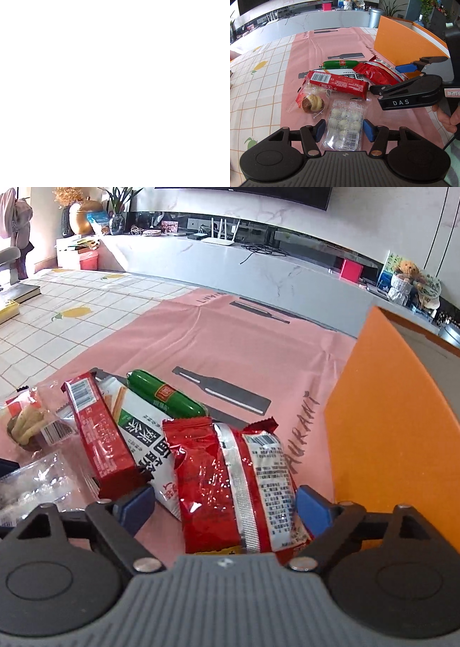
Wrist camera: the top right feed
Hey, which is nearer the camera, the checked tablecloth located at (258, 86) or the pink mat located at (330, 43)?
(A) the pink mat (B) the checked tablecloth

B

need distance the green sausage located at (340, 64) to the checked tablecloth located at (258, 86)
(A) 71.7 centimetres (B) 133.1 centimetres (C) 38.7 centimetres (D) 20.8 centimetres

D

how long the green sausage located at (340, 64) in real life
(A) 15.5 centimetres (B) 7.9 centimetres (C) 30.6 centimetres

B

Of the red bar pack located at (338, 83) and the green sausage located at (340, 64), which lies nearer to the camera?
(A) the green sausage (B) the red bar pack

B

